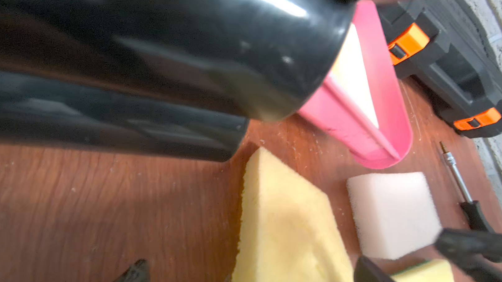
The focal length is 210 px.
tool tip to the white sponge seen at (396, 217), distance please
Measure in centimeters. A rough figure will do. 16 cm.
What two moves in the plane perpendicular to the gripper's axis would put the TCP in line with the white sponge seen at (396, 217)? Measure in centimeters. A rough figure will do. Right by 13 cm; down by 5 cm.
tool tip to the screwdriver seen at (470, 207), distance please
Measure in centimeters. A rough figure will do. 40 cm.
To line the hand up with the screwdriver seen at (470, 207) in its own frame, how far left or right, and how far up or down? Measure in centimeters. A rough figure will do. Right by 33 cm; down by 13 cm.
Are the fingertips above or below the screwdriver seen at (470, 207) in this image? Below.
